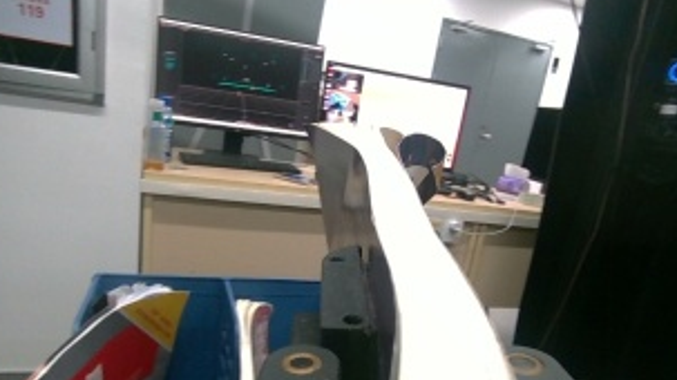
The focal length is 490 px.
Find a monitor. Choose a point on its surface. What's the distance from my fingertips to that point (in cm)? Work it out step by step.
Where the fingertips would meet: pixel (375, 291), depth: about 11.4 cm
Monitor: pixel (374, 97), depth: about 193.3 cm
Forward = object depth - fingertip depth = 193.3 - 11.4 = 181.9 cm
Right of the fingertips: about 14.8 cm
Down from the fingertips: about -65.4 cm
Distance = sqrt(forward^2 + right^2 + down^2) = sqrt(181.9^2 + 14.8^2 + (-65.4)^2) = 193.9 cm
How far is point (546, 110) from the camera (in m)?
2.365
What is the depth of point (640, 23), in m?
1.395
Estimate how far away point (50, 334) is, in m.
1.496
